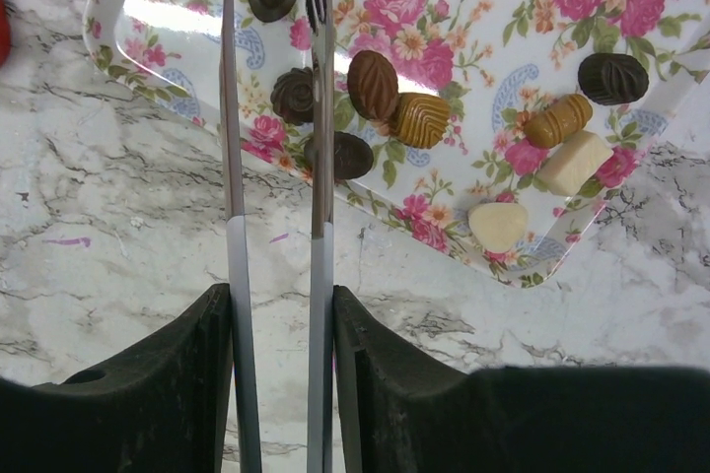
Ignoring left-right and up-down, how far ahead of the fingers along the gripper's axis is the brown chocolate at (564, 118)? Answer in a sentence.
The remaining forward travel before the fingers are even with the brown chocolate at (564, 118) is 11.7 cm.
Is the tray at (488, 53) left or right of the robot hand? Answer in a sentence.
Relative to my fingers, the tray at (488, 53) is on my right.
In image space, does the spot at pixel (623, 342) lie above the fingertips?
No.
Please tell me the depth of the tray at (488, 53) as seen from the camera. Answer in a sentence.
In this image, the depth of the tray at (488, 53) is roughly 22.9 cm.
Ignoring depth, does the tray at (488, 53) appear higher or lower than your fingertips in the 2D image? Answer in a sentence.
In the 2D image, the tray at (488, 53) appears higher than the fingertips.
